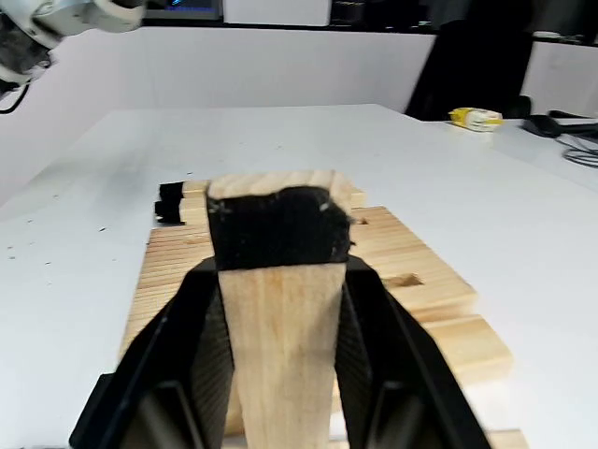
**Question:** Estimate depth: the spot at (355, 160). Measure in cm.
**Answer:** 48.2cm

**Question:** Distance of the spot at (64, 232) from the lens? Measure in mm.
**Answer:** 298mm

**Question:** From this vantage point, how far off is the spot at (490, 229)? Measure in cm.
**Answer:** 31.0cm

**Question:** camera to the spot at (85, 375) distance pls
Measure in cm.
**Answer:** 17.4cm

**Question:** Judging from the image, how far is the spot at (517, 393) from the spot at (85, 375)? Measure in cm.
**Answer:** 25.9cm

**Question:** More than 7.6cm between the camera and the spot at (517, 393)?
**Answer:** Yes

